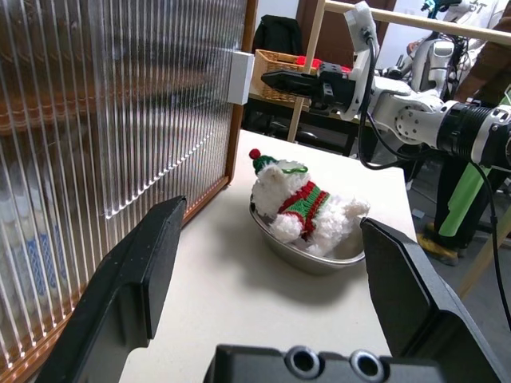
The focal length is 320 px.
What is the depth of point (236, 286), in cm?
32.8
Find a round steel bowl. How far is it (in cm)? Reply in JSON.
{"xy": [314, 265], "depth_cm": 33.6}
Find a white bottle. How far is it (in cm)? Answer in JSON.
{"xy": [20, 195], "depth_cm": 16.2}
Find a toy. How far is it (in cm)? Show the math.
Position in the image: (306, 211)
Edge pixels: (256, 181), (348, 236)
Apparent span = √((348 − 256)² + (236 − 181)²) = 107 px
True span ≈ 12.7 cm
Depth = focal length × true span ÷ apparent span = 320 × 12.7 ÷ 107 = 38.0 cm
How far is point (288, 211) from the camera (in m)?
0.355
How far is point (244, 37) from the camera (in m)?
0.382
